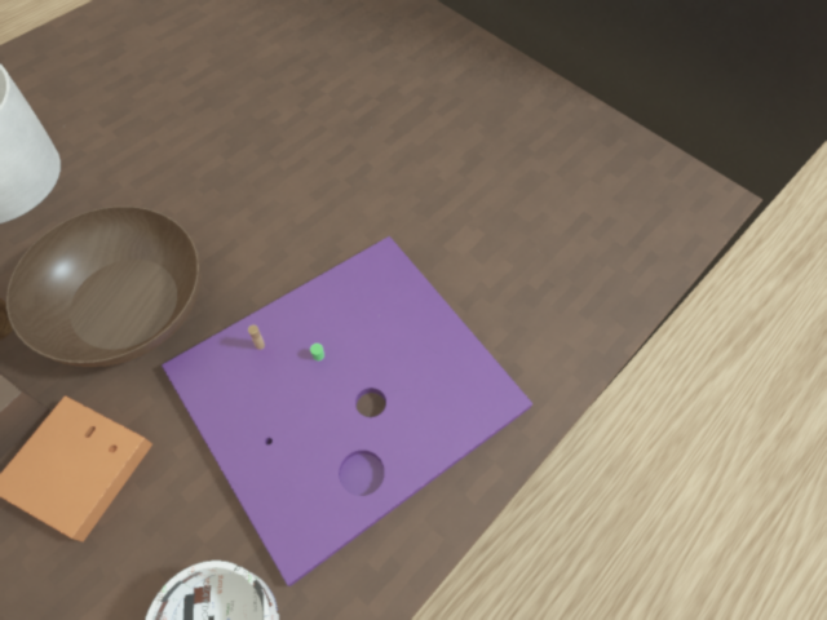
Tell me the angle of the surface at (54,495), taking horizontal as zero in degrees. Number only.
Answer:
0
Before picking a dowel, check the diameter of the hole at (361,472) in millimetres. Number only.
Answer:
34
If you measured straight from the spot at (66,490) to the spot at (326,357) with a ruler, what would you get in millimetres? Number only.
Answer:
203
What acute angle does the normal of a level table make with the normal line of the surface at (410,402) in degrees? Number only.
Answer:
0
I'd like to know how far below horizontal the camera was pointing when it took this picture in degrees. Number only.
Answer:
61
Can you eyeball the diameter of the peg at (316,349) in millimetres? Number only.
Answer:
9
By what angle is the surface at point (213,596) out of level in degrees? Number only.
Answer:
0
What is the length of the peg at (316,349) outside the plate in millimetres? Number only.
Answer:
12
